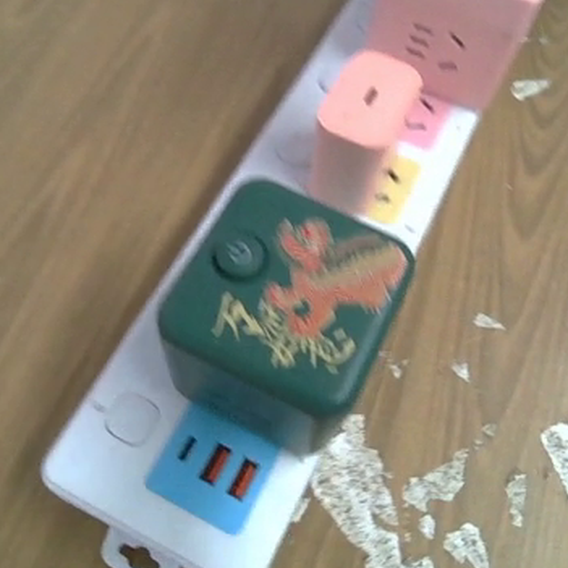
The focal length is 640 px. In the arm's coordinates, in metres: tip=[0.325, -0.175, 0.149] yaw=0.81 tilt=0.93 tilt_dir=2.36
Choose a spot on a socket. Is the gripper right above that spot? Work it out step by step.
Socket: pixel (212, 470)
Going straight down, the gripper lands at: (269, 563)
Offset right in the picture ≈ -0.018 m
Offset up in the picture ≈ 0.027 m
Picture right, in the arm's axes = (cos(yaw), sin(yaw)) = (cos(0.81), sin(0.81)) = (0.689, 0.724)
Picture up, in the arm's axes = (-sin(yaw), cos(yaw)) = (-0.724, 0.689)
Move = offset right × picture right + offset up × picture up = -0.018 × (0.689, 0.724) + 0.027 × (-0.724, 0.689) = (-0.032, 0.006) m
Goal = tip + move = (0.325, -0.175) + (-0.032, 0.006) = (0.293, -0.169) m
Distance to move = √((-0.032)² + 0.006²) = 0.033 m
Lined up (within 0.02 m)? 0.033 ≥ 0.02, so no
